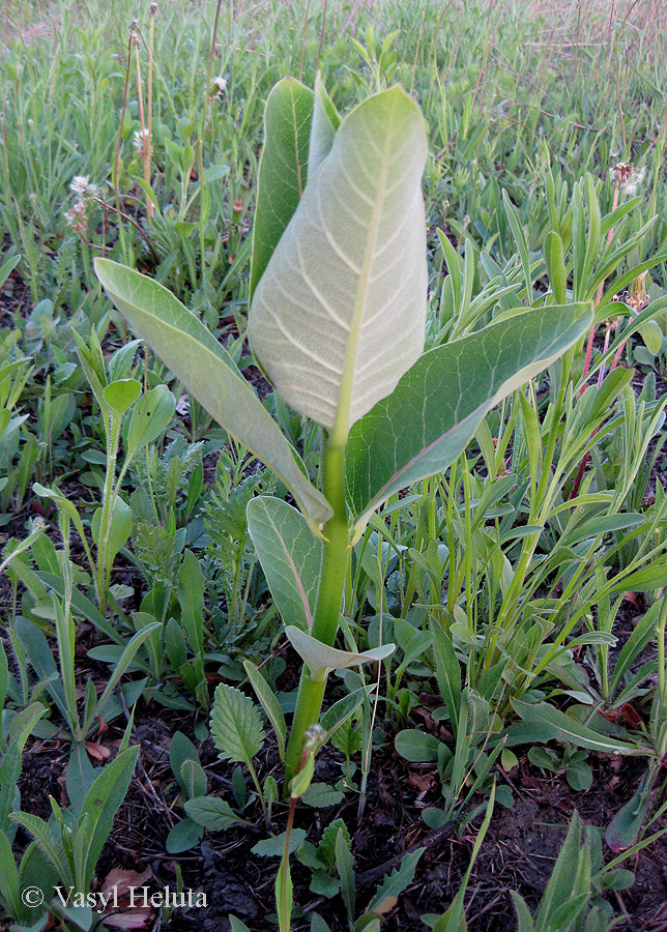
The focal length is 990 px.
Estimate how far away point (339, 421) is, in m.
0.363
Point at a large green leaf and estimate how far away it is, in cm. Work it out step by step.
Position in the image: (351, 270)
Endpoints: (314, 419), (395, 87)
Apparent span = √((395 − 314)² + (419 − 87)²) = 342 px
Real span ≈ 11.1 cm
Distance = focal length × real span / apparent span = 990 × 11.1 / 342 = 32.1 cm
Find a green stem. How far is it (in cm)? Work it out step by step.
Position in the image: (325, 600)
Endpoints: (288, 786), (344, 447)
Apparent span = √((344 − 288)² + (786 − 447)²) = 344 px
Real span ≈ 14.4 cm
Distance = focal length × real span / apparent span = 990 × 14.4 / 344 = 41.4 cm
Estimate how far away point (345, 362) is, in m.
0.341
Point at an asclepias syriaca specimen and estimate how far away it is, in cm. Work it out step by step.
Position in the image: (339, 352)
Endpoints: (297, 792), (359, 104)
Apparent span = √((359 − 297)² + (792 − 104)²) = 691 px
Real span ≈ 24.7 cm
Distance = focal length × real span / apparent span = 990 × 24.7 / 691 = 35.4 cm
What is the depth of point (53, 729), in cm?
52.3
